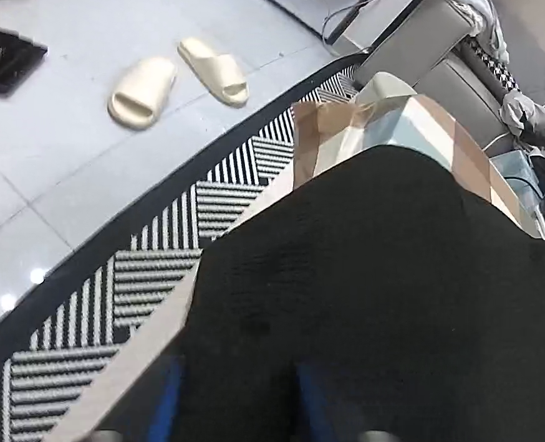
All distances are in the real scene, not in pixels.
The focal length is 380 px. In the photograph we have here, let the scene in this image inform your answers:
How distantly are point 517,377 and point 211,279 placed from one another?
0.18m

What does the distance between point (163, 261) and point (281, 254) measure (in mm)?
510

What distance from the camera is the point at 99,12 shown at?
1002 millimetres

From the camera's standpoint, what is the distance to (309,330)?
0.15m

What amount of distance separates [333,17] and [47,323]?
1.62 m

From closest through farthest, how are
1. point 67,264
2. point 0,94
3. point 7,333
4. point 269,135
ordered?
1. point 7,333
2. point 67,264
3. point 0,94
4. point 269,135

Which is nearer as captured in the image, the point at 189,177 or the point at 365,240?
the point at 365,240

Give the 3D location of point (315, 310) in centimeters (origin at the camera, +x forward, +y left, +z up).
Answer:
(15.7, -1.8, -3.6)

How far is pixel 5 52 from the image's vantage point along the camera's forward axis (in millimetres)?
689

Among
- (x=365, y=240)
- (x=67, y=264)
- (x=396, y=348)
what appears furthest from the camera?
(x=67, y=264)

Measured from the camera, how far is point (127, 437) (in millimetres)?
74

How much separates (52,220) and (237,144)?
47.2cm

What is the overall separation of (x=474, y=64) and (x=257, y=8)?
3.077 ft

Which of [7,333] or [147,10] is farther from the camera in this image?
[147,10]

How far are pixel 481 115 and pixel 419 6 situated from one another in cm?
44.5

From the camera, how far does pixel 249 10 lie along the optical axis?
1.49 meters

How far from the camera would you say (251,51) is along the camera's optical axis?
4.201 ft

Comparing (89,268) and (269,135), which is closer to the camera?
(89,268)

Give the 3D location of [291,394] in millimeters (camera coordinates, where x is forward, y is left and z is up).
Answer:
(124, -7, -59)

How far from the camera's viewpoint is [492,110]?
4.058ft

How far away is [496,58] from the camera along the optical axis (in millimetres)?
1318

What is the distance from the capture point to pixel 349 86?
4.957 feet

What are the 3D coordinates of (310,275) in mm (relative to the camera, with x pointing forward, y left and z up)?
(167, -16, -23)
